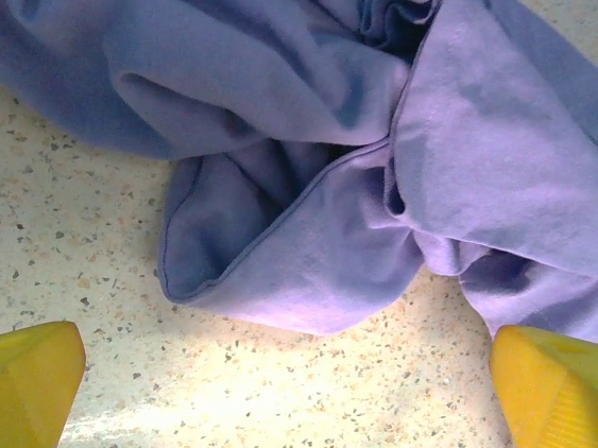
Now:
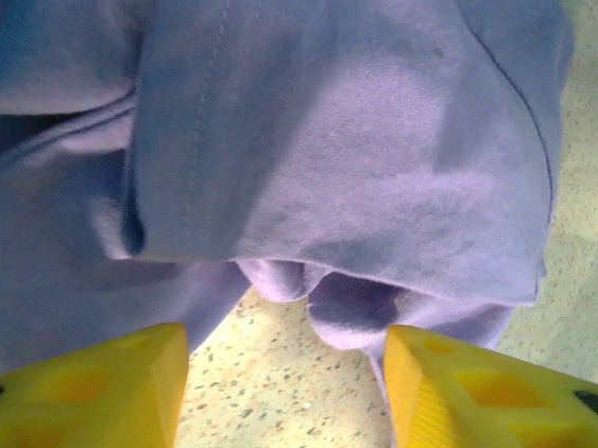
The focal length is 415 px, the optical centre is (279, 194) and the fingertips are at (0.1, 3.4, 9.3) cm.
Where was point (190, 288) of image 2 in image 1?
[393, 260]
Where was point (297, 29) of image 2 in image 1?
[470, 107]
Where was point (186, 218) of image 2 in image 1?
[415, 203]
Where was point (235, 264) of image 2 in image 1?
[417, 247]
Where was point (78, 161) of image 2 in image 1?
[358, 171]
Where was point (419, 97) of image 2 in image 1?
[538, 142]
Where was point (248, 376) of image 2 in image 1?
[408, 345]
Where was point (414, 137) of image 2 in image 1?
[536, 165]
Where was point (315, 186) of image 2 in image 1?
[477, 193]
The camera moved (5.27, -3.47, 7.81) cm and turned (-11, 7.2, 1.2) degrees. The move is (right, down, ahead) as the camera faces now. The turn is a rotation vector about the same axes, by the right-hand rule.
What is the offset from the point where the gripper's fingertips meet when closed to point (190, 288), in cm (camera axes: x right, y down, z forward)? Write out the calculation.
Same point in image 1: (393, 260)
Lens distortion: small
Corrected for the turn = (393, 260) rotated by (11, -7.2, -1.2) degrees = (338, 177)
Disparity in x = 338 - 190 = 148 px
Pixels from centre = 338 - 279 = 59 px
Depth = (focal length * move right - pixels from centre * move ahead) / disparity = (415 * 5.27 - 59 * 7.81) / 148 = (2187.05 - 460.79) / 148 = 1726.26 / 148 = 11.7 cm
Right of the camera = (x - centre x) * depth / focal length = (190 - 279) * 11.7 / 415 = -2.5 cm
Down from the camera = (y - centre y) * depth / focal length = (288 - 194) * 11.7 / 415 = 2.7 cm
Offset = (right, down, depth) - fingertips = (-2.5, 2.7, 11.7) - (0.1, 3.4, 9.3) = (-2.6, -0.7, 2.4) cm
Between the fingers? no
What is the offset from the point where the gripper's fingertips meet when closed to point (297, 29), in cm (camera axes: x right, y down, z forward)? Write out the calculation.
Same point in image 1: (470, 107)
Lens distortion: small
Corrected for the turn = (470, 107) rotated by (11, -7.2, -1.2) degrees = (417, 22)
Disparity in x = 417 - 297 = 120 px
Pixels from centre = 417 - 279 = 138 px
Depth = (focal length * move right - pixels from centre * move ahead) / disparity = (415 * 5.27 - 138 * 7.81) / 120 = (2187.05 - 1077.78) / 120 = 1109.27 / 120 = 9.2 cm
Right of the camera = (x - centre x) * depth / focal length = (297 - 279) * 9.2 / 415 = 0.4 cm
Down from the camera = (y - centre y) * depth / focal length = (29 - 194) * 9.2 / 415 = -3.7 cm
Offset = (right, down, depth) - fingertips = (0.4, -3.7, 9.2) - (0.1, 3.4, 9.3) = (0.3, -7.1, -0.1) cm
Between the fingers? no
